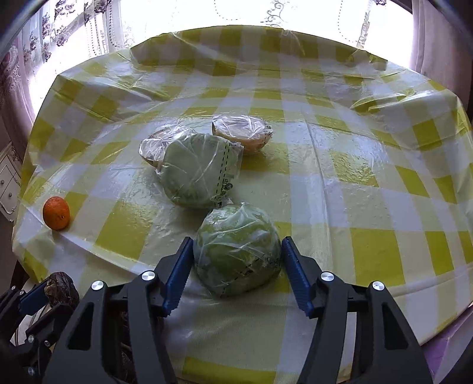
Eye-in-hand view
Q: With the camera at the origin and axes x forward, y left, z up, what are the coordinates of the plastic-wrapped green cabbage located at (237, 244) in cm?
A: (9.6, 0.0, -2.6)
